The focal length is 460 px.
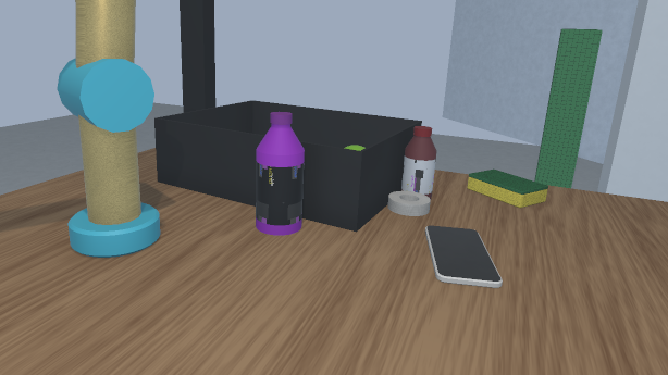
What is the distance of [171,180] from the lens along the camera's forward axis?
824mm

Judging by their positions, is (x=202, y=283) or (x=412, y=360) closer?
(x=412, y=360)

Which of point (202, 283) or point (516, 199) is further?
point (516, 199)

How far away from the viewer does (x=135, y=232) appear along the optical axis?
56.7 cm

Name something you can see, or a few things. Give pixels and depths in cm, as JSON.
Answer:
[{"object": "phone", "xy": [461, 257], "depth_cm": 60.9}, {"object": "bottle", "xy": [280, 178], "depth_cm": 62.8}, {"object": "sponge", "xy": [507, 188], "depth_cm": 83.1}]

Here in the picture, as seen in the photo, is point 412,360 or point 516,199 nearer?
point 412,360

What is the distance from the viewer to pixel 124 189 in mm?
566

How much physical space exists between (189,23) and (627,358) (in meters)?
1.941

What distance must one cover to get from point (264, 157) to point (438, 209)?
12.82 inches

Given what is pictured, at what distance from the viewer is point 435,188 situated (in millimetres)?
896

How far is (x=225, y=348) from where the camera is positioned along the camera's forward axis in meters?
0.422

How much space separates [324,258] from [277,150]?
6.08 inches

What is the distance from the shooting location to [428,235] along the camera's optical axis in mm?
669

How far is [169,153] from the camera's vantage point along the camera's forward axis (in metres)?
0.809

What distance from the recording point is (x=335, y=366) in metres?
0.411

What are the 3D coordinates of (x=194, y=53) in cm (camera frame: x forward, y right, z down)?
(197.7, -61.8, -59.0)

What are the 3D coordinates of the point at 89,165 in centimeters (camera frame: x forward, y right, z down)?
(54.5, -29.8, -2.6)

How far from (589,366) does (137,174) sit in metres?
0.532
